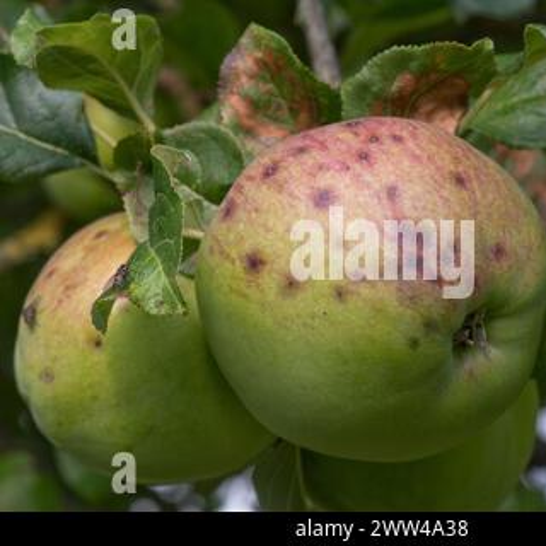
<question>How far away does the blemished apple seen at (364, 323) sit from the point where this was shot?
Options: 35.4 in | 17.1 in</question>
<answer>17.1 in</answer>
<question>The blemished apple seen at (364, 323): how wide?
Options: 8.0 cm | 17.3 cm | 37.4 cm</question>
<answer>8.0 cm</answer>
